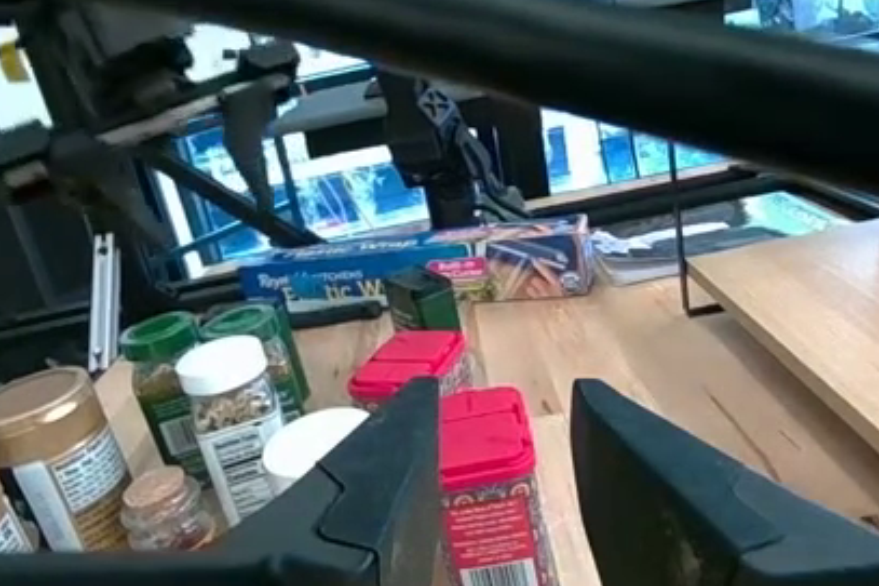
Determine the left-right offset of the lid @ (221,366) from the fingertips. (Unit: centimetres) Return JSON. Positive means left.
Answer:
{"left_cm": 12.1}
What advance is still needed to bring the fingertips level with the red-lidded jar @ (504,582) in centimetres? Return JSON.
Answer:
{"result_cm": 13.0}
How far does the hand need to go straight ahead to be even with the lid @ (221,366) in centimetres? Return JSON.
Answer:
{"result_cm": 21.4}
